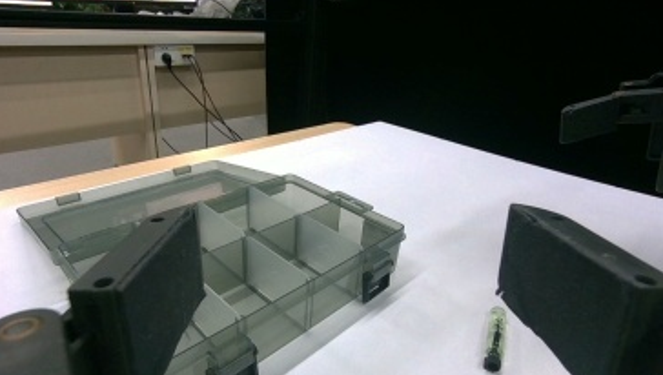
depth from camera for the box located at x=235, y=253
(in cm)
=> about 26.3 centimetres
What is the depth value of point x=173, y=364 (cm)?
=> about 17.0 centimetres
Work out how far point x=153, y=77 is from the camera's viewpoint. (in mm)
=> about 1144 millimetres
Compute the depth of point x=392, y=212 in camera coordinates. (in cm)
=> about 41.3 centimetres
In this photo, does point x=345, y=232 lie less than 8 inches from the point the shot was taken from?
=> nope
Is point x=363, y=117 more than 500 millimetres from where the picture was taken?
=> yep
